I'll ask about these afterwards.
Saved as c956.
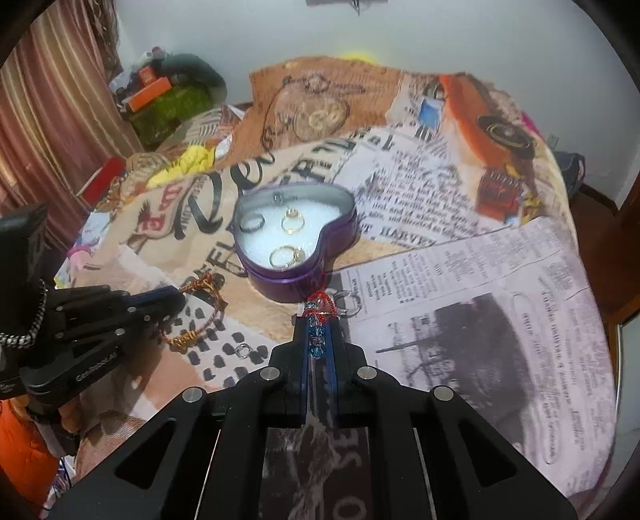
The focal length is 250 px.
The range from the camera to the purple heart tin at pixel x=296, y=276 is 6 in.
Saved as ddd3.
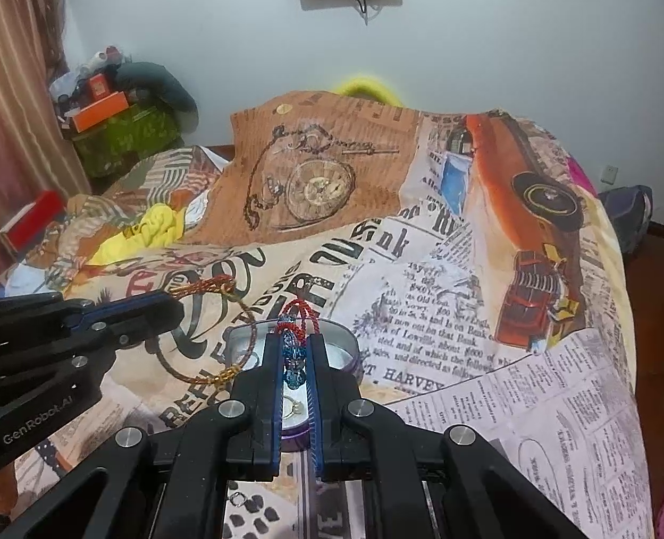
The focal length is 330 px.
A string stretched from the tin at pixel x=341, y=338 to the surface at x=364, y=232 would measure 7 in.
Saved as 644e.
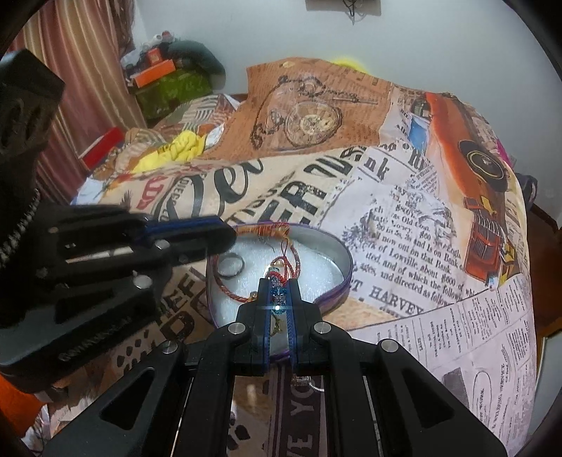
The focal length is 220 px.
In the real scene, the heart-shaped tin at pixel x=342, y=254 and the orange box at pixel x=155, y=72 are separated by 61 in, point to point.
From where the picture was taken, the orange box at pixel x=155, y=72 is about 38 in away.
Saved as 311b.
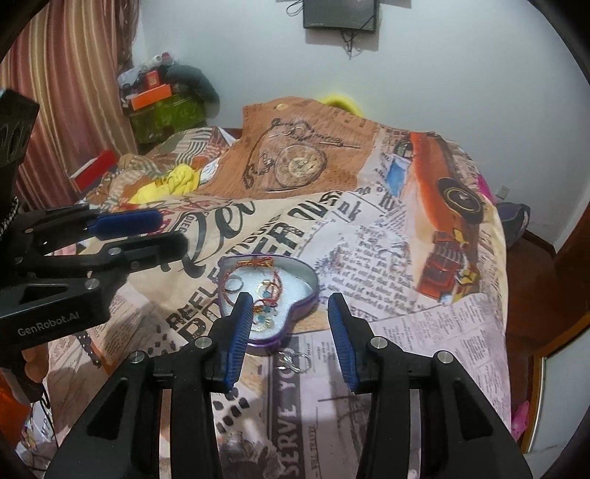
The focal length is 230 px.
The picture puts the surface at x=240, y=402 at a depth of 6 in.
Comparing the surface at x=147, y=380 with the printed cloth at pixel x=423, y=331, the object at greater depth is the printed cloth at pixel x=423, y=331.
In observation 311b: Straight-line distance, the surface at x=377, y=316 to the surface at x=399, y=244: 4 in.
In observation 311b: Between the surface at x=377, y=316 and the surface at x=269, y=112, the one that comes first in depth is the surface at x=377, y=316.
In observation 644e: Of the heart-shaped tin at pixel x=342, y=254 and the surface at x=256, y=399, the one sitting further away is the heart-shaped tin at pixel x=342, y=254.
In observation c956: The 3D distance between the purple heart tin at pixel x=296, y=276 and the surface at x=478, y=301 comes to 5 in.
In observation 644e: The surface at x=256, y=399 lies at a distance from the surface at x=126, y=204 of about 12 in.
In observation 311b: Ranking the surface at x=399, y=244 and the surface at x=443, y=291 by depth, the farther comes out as the surface at x=399, y=244.
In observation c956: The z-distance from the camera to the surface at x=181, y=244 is 10 in.
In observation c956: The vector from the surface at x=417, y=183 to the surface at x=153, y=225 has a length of 13 in.
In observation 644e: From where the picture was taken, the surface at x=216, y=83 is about 55 in away.
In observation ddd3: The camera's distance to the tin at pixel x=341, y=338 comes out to 10 in.
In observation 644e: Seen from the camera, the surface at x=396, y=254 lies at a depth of 6 in.
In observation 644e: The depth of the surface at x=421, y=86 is 31 in.
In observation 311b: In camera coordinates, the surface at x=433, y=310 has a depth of 9 in.
